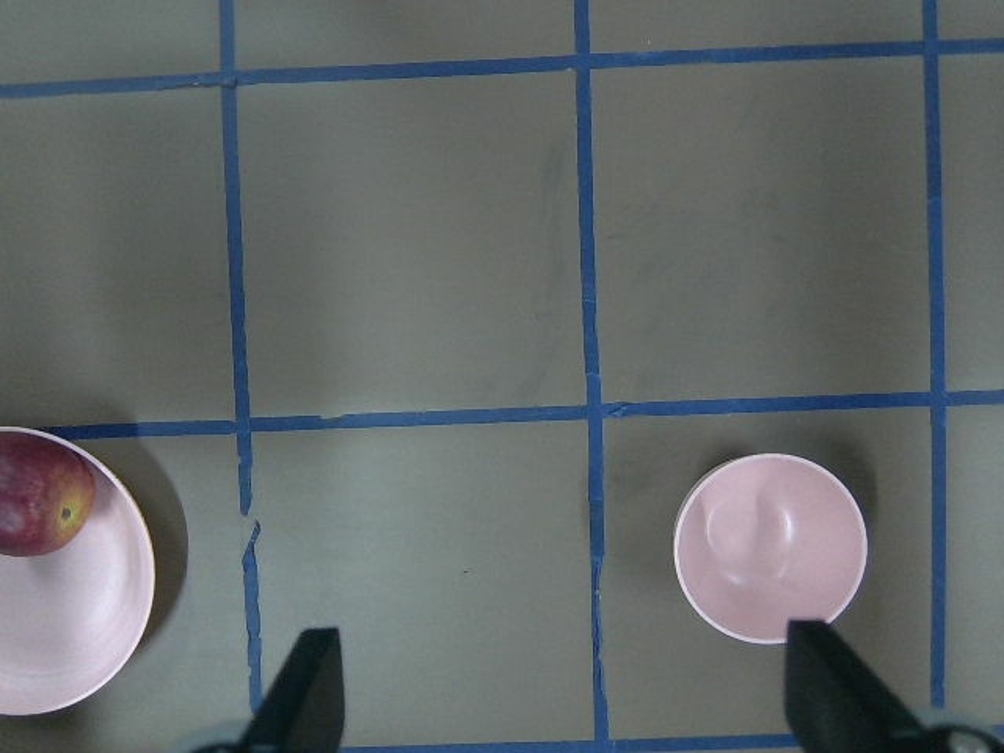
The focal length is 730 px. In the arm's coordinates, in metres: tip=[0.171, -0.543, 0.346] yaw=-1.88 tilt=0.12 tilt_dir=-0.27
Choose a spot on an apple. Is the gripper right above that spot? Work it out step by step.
Apple: pixel (47, 482)
Where the gripper would land: (530, 471)
Gap right in the picture ~ -0.298 m
Gap up in the picture ~ 0.005 m
Picture right, in the arm's axes = (cos(yaw), sin(yaw)) = (cos(-1.88), sin(-1.88)) = (-0.304, -0.953)
Picture up, in the arm's axes = (-sin(yaw), cos(yaw)) = (0.953, -0.304)
Move = gap right * picture right + gap up * picture up = -0.298 * (-0.304, -0.953) + 0.005 * (0.953, -0.304) = (0.095, 0.282) m
New position = tip + move = (0.171, -0.543) + (0.095, 0.282) = (0.266, -0.261) m
Distance to move = sqrt(0.095**2 + 0.282**2) = 0.298 m
Lined up (within 0.02 m)? 0.298 >= 0.02, so no
